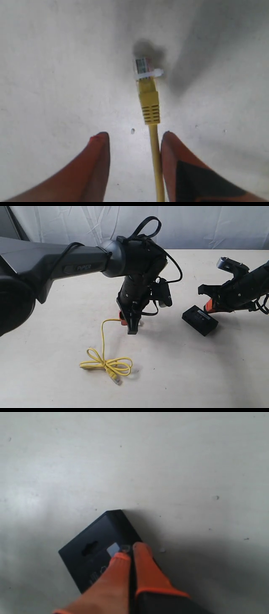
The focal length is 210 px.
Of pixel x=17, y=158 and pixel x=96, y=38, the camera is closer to pixel x=96, y=38.
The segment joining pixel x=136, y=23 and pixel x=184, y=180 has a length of eighty-one millimetres.
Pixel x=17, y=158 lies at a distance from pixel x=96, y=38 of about one hundred fifty-four millimetres.
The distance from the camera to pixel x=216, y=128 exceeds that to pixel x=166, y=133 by twenty-seven millimetres.
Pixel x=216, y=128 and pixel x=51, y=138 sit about one hundred thirty-one millimetres from each other.
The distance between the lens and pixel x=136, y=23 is one hundred thirteen millimetres.
